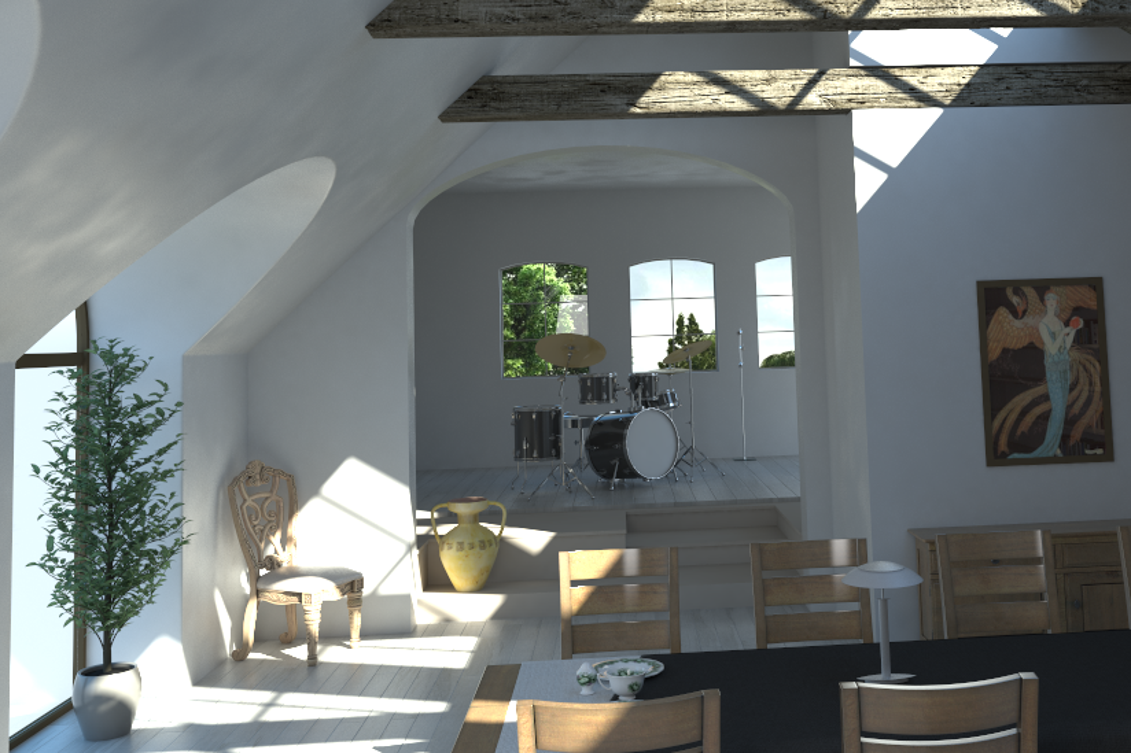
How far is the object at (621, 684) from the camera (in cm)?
366.5
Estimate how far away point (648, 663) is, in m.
3.925
